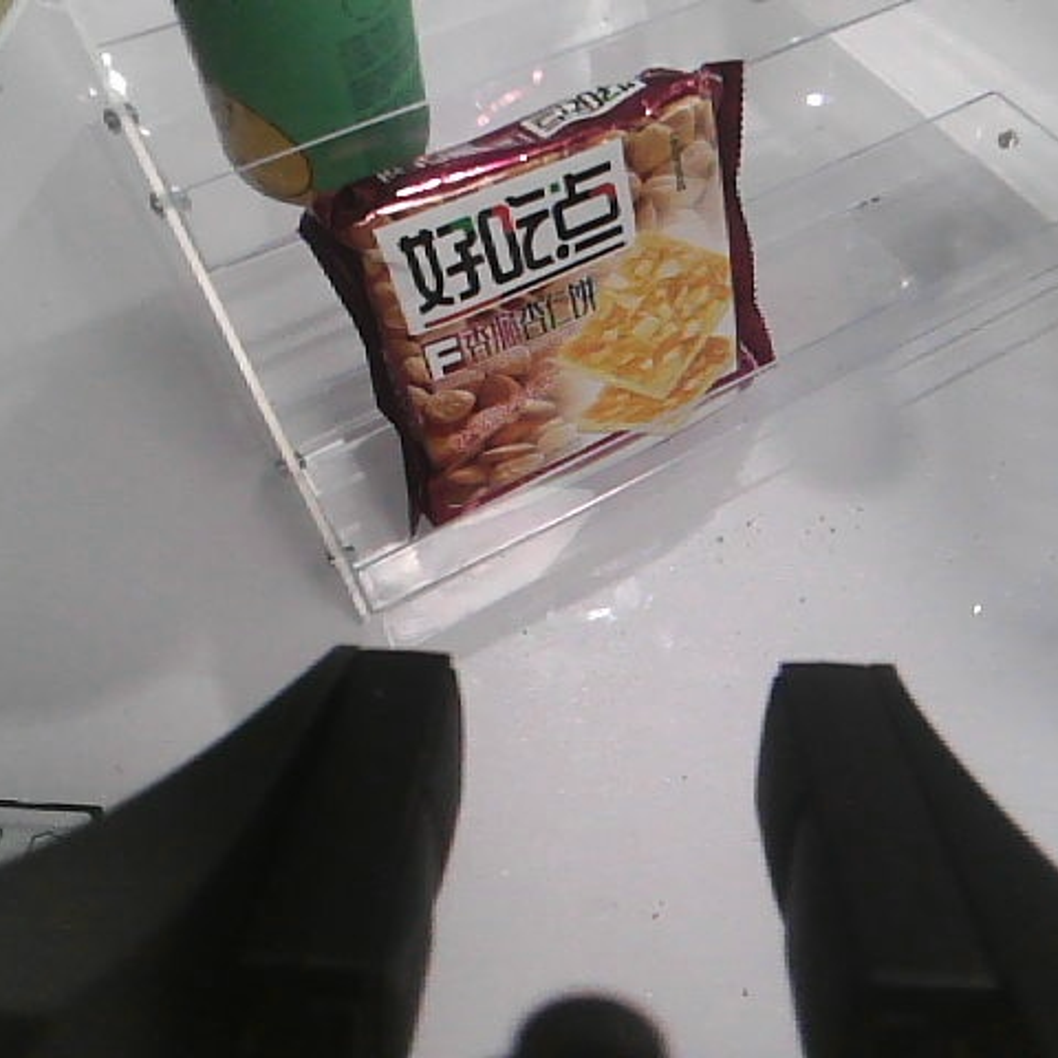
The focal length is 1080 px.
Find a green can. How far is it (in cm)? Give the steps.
Location: (296, 71)
Edges: (210, 101), (422, 101)
Size in pixels = 422 - 210 = 212 px
True size: about 6.0 cm
Distance from the camera = focal length * true size / size in pixels = 1080 * 6.0 / 212 = 30.6 cm
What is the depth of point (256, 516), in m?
0.391
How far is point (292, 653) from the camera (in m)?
0.361
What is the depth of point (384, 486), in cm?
39.8
